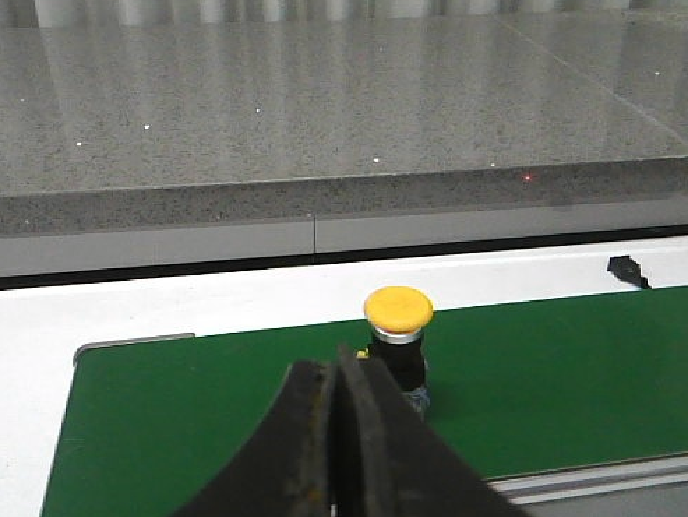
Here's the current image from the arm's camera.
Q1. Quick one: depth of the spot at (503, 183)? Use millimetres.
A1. 652 millimeters

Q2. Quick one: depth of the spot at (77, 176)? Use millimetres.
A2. 624 millimeters

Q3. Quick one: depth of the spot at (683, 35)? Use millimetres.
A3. 1048 millimeters

